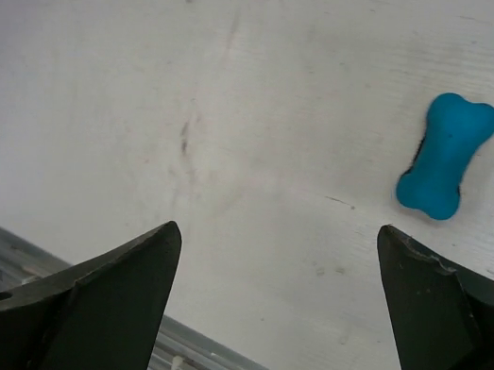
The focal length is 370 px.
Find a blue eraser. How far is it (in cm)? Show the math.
Location: (447, 154)
Edge pixels: (422, 212), (469, 102)
Size in pixels = √((469 - 422)² + (212 - 102)²) = 120 px
Real size ≈ 6.9 cm
Distance from the camera = focal length × real size / size in pixels = 370 × 6.9 / 120 = 21.3 cm
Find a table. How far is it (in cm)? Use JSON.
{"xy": [228, 100], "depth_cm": 28.8}
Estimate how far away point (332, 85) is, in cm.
25.6
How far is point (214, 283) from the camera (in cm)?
31.6
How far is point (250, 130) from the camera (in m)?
0.284
